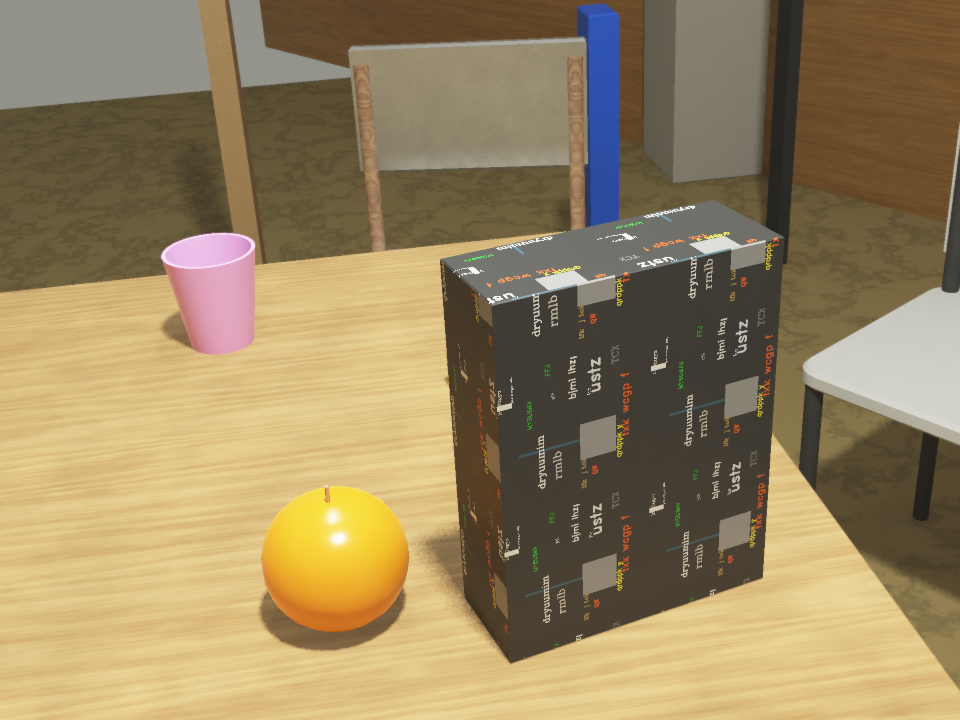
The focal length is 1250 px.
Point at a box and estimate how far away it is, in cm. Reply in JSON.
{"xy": [611, 419], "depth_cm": 63.4}
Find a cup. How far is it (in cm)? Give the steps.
Location: (214, 290)
Edge pixels: (208, 234), (208, 353)
Apparent size = 353 - 234 = 119 px
Physical size ≈ 10.2 cm
Distance from the camera = focal length * physical size / apparent size = 1250 * 10.2 / 119 = 107.1 cm
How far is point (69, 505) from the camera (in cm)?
83.9
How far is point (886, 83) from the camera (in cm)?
356.5
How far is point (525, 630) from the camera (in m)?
0.669
